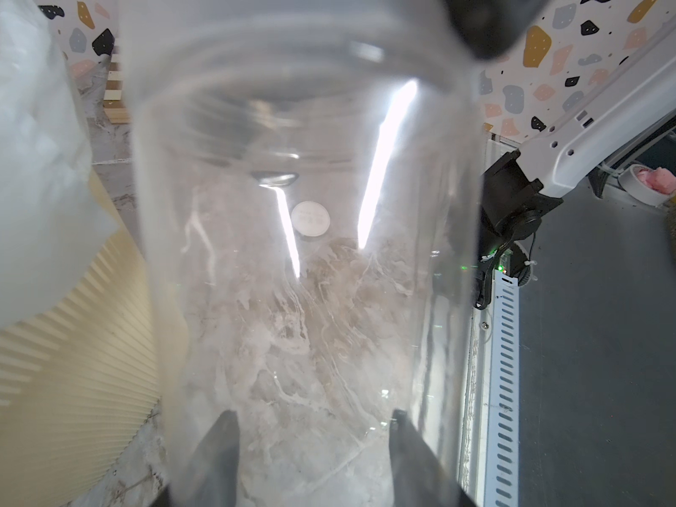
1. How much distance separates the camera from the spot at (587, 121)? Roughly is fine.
12 in.
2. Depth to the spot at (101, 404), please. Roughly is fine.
7 in.
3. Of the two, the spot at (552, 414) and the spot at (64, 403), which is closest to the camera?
The spot at (64, 403).
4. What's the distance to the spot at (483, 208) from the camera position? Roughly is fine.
16 in.
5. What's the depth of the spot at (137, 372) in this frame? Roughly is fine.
9 in.
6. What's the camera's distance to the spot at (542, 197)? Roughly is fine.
14 in.
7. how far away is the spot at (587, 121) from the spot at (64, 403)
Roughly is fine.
19 in.
